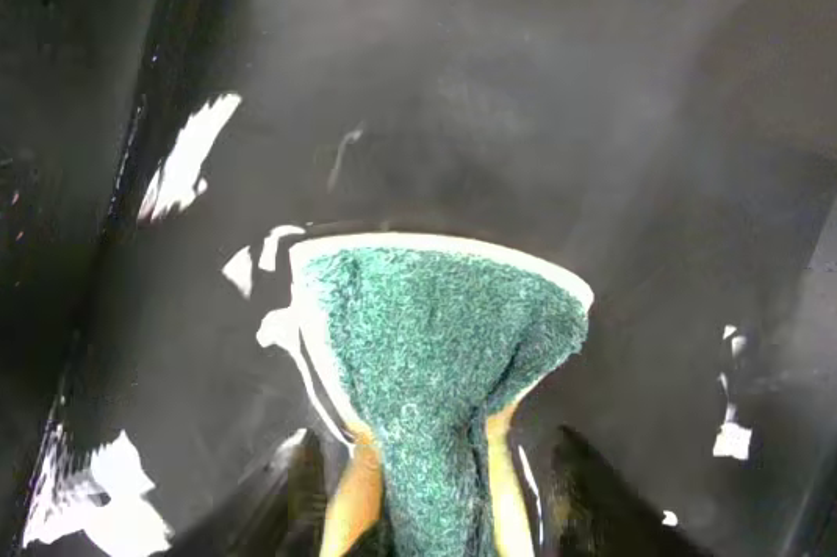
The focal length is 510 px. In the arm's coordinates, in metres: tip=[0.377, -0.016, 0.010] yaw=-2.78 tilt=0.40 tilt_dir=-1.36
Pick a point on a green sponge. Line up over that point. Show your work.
Green sponge: pixel (438, 338)
Where the gripper would land: (433, 456)
Error right in the picture ~ 0.000 m
Error up in the picture ~ 0.023 m
Picture right, in the arm's axes = (cos(yaw), sin(yaw)) = (cos(-2.78), sin(-2.78)) = (-0.935, -0.354)
Picture up, in the arm's axes = (-sin(yaw), cos(yaw)) = (0.354, -0.935)
Move = error right * picture right + error up * picture up = 0.000 * (-0.935, -0.354) + 0.023 * (0.354, -0.935) = (0.008, -0.022) m
Target = tip + move = (0.377, -0.016) + (0.008, -0.022) = (0.385, -0.038) m
Distance to move = sqrt(0.008**2 + (-0.022)**2) = 0.023 m
Lined up before moving (within 0.02 m)? 0.023 >= 0.02, so no
